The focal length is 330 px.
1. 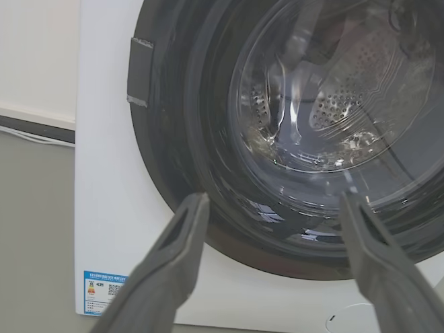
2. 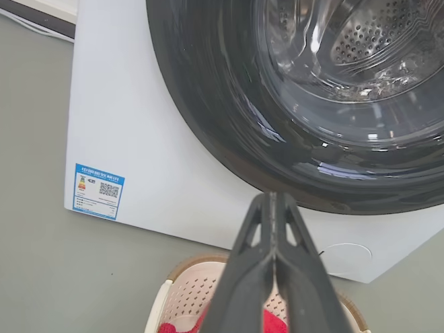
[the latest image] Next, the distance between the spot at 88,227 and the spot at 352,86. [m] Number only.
0.450
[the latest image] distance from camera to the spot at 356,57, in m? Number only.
0.355
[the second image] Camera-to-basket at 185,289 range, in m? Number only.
0.432
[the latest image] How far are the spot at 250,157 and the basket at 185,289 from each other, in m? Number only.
0.189
